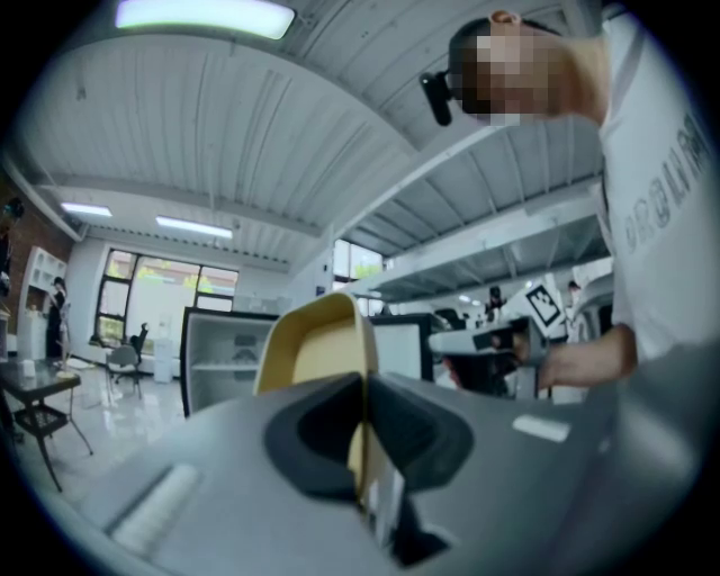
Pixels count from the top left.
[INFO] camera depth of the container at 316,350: 6.9 inches
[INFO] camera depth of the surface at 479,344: 6.5 inches
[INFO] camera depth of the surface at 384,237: 47.9 inches
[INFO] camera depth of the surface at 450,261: 20.8 inches
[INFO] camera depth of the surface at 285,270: 161.5 inches
